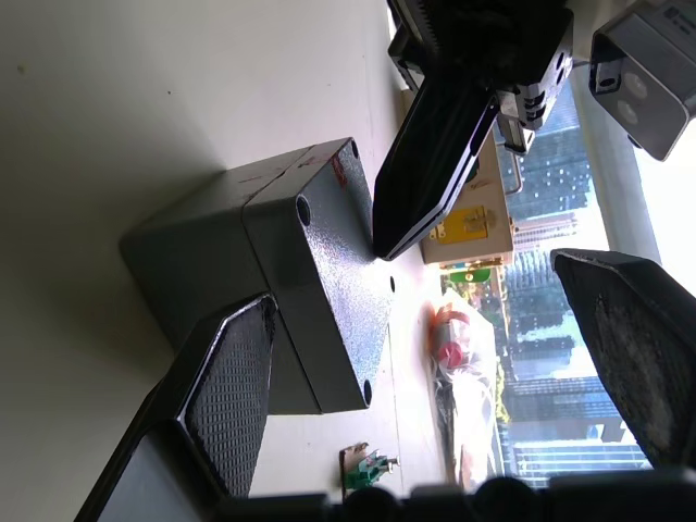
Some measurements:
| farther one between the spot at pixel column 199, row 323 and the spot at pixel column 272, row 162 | The spot at pixel column 272, row 162 |
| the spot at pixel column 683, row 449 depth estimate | 6.2 cm |
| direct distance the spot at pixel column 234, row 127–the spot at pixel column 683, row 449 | 16.6 cm |
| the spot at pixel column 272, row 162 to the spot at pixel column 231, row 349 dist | 7.9 cm |
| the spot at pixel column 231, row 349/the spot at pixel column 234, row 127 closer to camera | The spot at pixel column 231, row 349 |
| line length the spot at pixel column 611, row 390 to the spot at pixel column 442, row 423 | 41.6 cm |
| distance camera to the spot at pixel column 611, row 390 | 8.0 cm |
